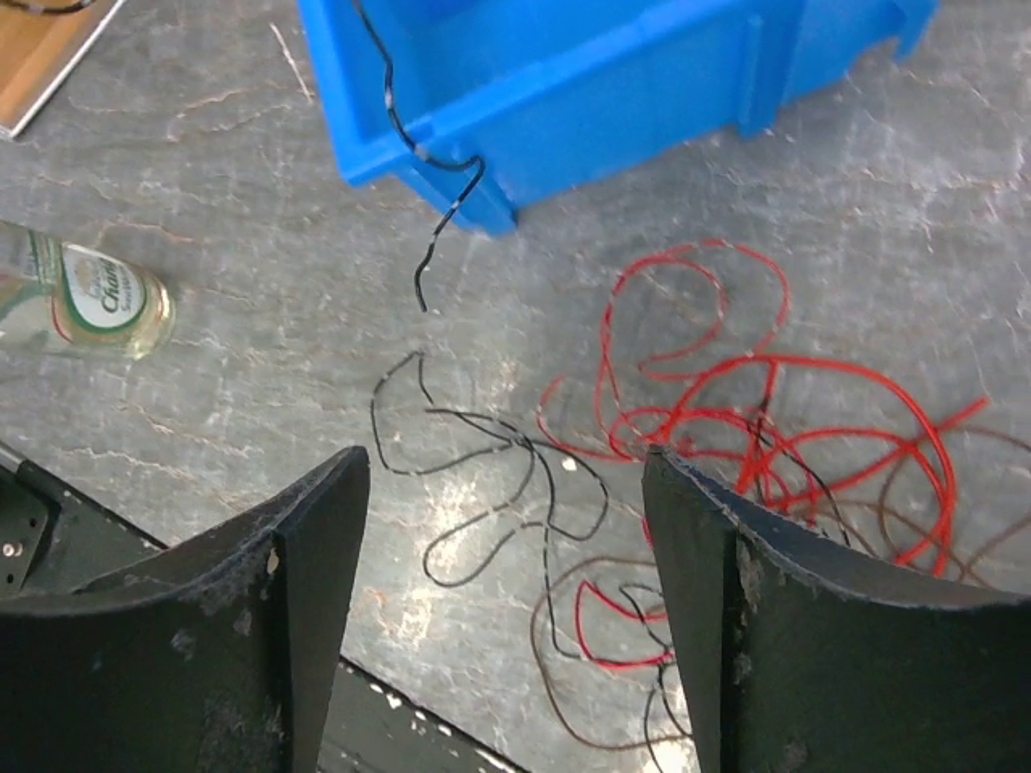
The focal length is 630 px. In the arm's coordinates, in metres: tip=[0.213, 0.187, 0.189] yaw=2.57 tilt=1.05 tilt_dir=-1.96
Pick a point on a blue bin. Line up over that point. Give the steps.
Blue bin: pixel (567, 92)
Spot straight below the gripper: (610, 470)
Gap right in the picture ≈ 0.004 m
Gap up in the picture ≈ 0.140 m
Picture right, in the arm's axes = (cos(yaw), sin(yaw)) = (cos(2.57), sin(2.57)) = (-0.841, 0.541)
Picture up, in the arm's axes = (-sin(yaw), cos(yaw)) = (-0.541, -0.841)
Move = gap right × picture right + gap up × picture up = 0.004 × (-0.841, 0.541) + 0.140 × (-0.541, -0.841) = (-0.079, -0.116) m
Goal = tip + move = (0.213, 0.187) + (-0.079, -0.116) = (0.134, 0.071) m
Distance to move = √((-0.079)² + (-0.116)²) = 0.140 m
Lined up to begin with (within 0.02 m)? 0.140 ≥ 0.02, so no
